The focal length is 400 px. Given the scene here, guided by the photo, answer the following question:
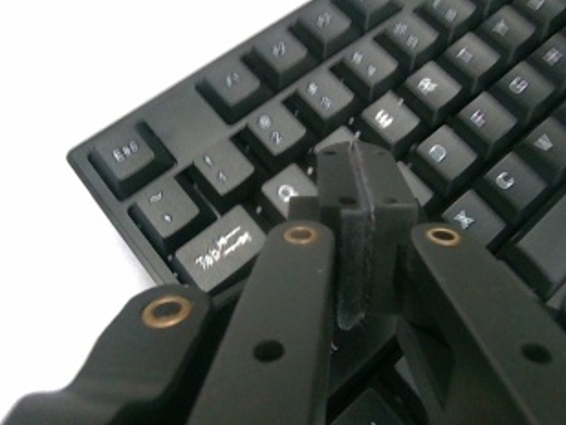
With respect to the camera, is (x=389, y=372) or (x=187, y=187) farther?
(x=187, y=187)

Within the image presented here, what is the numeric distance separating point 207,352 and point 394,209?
0.04 meters

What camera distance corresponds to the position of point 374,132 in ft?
0.38

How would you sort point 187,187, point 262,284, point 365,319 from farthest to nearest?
point 187,187 → point 365,319 → point 262,284

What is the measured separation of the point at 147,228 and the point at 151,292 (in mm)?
46

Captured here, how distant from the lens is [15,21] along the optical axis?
0.16 m

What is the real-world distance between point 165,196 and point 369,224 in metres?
0.06

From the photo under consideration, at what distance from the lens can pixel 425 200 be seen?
0.11m

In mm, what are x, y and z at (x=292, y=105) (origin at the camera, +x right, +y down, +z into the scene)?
(3, -33, 124)

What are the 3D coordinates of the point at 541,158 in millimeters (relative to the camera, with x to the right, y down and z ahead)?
(77, -16, 111)

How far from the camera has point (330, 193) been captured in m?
0.09

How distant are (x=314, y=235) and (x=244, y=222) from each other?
0.113ft

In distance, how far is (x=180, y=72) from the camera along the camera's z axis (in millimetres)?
150

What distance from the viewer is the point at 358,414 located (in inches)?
3.58

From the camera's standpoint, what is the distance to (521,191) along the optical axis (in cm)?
10.7

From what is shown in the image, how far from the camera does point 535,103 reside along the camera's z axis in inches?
4.57

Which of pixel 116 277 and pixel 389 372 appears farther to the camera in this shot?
pixel 116 277

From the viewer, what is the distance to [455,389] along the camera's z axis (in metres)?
0.06

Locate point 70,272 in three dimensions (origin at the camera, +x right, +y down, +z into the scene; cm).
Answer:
(-6.3, 1.8, 12.5)

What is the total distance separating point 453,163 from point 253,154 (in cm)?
5.8

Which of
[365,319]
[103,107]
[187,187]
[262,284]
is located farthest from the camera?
[103,107]

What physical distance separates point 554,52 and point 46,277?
175 mm

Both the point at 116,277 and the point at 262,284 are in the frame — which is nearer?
the point at 262,284
